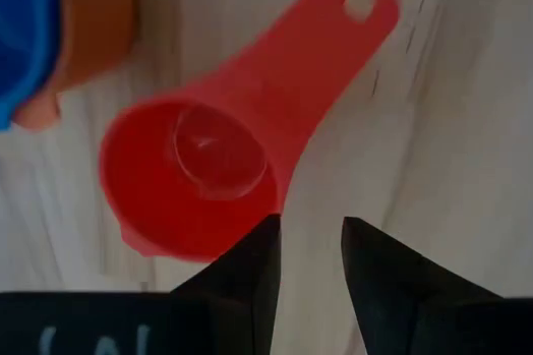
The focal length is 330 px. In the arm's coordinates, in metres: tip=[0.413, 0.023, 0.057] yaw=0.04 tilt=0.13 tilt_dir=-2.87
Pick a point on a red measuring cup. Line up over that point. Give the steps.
Red measuring cup: at (203, 146)
Where the gripper would land: (322, 165)
Offset right in the image ≈ -0.060 m
Offset up in the image ≈ 0.009 m
Image right, in the arm's axes = (cos(yaw), sin(yaw)) = (cos(0.04), sin(0.04)) = (0.999, 0.040)
Image up, in the arm's axes = (-sin(yaw), cos(yaw)) = (-0.040, 0.999)
Move = offset right × image right + offset up × image up = -0.060 × (0.999, 0.040) + 0.009 × (-0.040, 0.999) = (-0.060, 0.007) m
New position = tip + move = (0.413, 0.023) + (-0.060, 0.007) = (0.353, 0.030) m
Distance to move = √((-0.060)² + 0.007²) = 0.060 m
Lined up already (within 0.02 m)? 0.060 ≥ 0.02, so no
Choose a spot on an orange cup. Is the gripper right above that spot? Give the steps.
Orange cup: at (97, 9)
Where the gripper would land: (322, 165)
Offset right in the image ≈ -0.083 m
Offset up in the image ≈ 0.070 m
Image right, in the arm's axes = (cos(yaw), sin(yaw)) = (cos(0.04), sin(0.04)) = (0.999, 0.040)
Image up, in the arm's axes = (-sin(yaw), cos(yaw)) = (-0.040, 0.999)
Move = offset right × image right + offset up × image up = -0.083 × (0.999, 0.040) + 0.070 × (-0.040, 0.999) = (-0.086, 0.067) m
New position = tip + move = (0.413, 0.023) + (-0.086, 0.067) = (0.327, 0.090) m
Distance to move = √((-0.086)² + 0.067²) = 0.109 m
Lined up (within 0.02 m)? 0.109 ≥ 0.02, so no
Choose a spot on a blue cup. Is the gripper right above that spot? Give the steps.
Blue cup: at (9, 17)
Where the gripper would land: (322, 165)
Offset right in the image ≈ -0.133 m
Offset up in the image ≈ 0.068 m
Image right, in the arm's axes = (cos(yaw), sin(yaw)) = (cos(0.04), sin(0.04)) = (0.999, 0.040)
Image up, in the arm's axes = (-sin(yaw), cos(yaw)) = (-0.040, 0.999)
Move = offset right × image right + offset up × image up = -0.133 × (0.999, 0.040) + 0.068 × (-0.040, 0.999) = (-0.136, 0.063) m
New position = tip + move = (0.413, 0.023) + (-0.136, 0.063) = (0.277, 0.086) m
Distance to move = √((-0.136)² + 0.063²) = 0.150 m
Lined up (within 0.02 m)? 0.150 ≥ 0.02, so no
